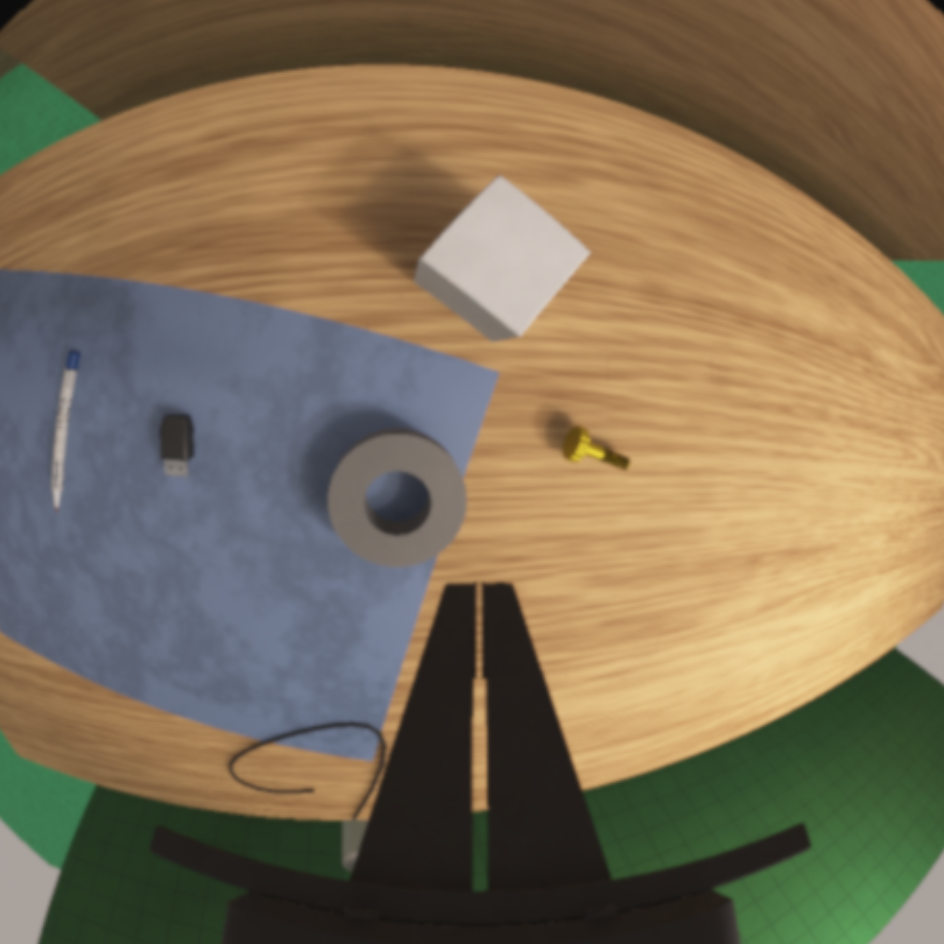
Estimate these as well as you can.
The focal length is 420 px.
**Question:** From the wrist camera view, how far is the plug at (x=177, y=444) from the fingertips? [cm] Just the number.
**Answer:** 16.9

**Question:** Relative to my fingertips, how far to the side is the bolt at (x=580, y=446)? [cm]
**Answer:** right by 5.1

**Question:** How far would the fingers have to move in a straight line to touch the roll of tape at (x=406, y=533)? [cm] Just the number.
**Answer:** 9.9

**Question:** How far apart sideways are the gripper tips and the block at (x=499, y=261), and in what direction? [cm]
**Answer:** right by 0.8

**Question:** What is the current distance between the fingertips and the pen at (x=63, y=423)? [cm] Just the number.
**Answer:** 24.7

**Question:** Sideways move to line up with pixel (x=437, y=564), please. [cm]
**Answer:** left by 2.3

